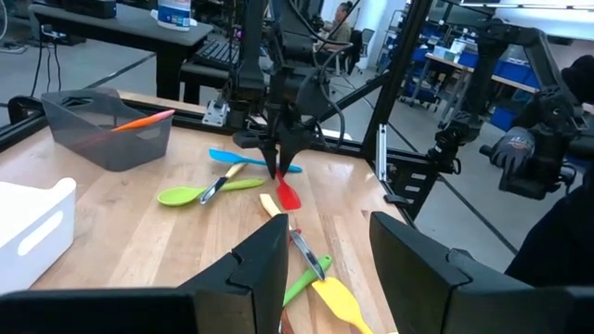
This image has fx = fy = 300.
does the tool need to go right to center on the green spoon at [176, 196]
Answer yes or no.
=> No.
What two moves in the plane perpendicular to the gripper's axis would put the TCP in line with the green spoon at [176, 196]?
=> 207 mm left / 147 mm down.
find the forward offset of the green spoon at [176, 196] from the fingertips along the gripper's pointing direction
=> 339 mm.
